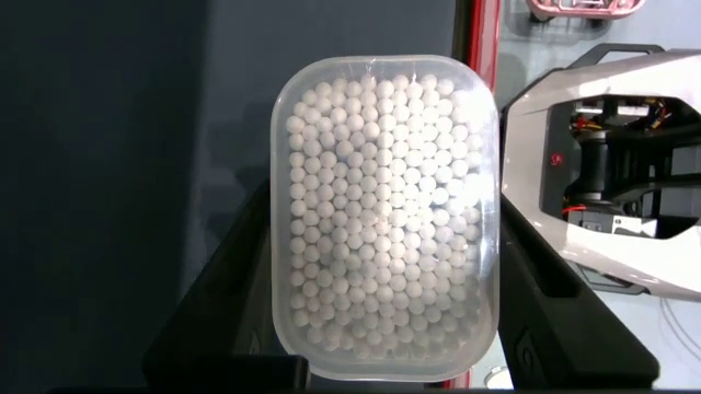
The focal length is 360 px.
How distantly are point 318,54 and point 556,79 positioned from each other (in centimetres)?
77.6

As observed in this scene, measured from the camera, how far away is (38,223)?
21.5 centimetres

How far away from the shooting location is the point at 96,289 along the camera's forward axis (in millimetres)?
214

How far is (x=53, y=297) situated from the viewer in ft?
0.705

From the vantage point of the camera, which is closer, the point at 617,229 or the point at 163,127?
the point at 163,127

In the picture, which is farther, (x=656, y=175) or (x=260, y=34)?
(x=656, y=175)

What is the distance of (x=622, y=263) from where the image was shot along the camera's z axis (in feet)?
2.580

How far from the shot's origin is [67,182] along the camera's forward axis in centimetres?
21.6

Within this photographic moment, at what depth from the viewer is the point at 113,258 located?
214 millimetres

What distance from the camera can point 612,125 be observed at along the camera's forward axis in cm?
83.1

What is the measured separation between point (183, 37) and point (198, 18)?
1.5cm

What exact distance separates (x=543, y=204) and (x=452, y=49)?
2.378ft

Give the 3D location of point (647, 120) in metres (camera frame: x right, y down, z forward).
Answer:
(0.659, -0.185, 0.803)

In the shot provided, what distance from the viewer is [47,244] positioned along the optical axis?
0.215m

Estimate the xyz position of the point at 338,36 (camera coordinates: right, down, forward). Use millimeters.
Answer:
(-6, -91, 197)

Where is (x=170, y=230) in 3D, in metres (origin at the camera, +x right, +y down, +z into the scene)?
(-0.106, 0.016, 0.215)

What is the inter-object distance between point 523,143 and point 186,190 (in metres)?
0.759

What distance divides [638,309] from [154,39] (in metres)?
1.158

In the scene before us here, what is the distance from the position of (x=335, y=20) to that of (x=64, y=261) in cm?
21.0

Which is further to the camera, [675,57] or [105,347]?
[675,57]

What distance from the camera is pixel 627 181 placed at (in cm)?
76.0
